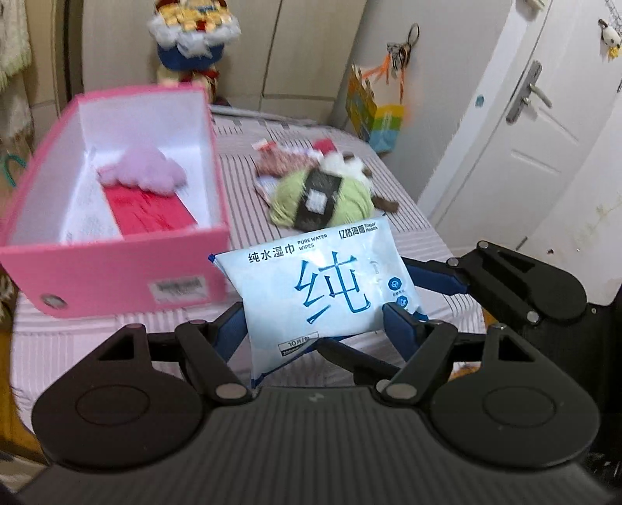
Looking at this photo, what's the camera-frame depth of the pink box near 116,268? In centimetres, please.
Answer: 17.7
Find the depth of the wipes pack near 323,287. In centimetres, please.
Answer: 14.4
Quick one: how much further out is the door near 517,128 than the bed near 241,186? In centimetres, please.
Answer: 29.7
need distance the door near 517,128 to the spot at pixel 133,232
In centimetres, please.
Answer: 99.8
